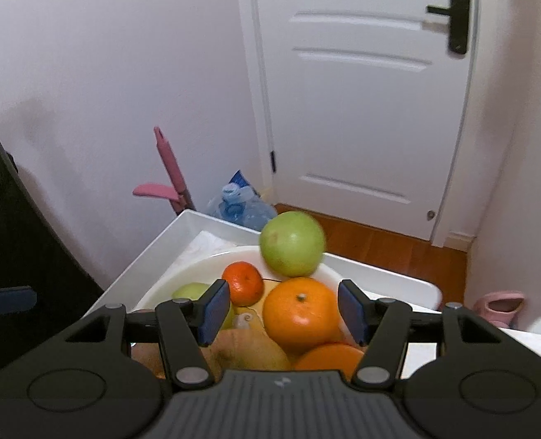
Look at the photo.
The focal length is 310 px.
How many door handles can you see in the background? You can see one door handle.
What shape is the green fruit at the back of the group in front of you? It is roughly round, like a ball.
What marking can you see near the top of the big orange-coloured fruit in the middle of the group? A small dark stem spot
Estimate the distance from the camera to the large orange near (302, 315). (in metres) Reply in plain English. Close to 0.209 m.
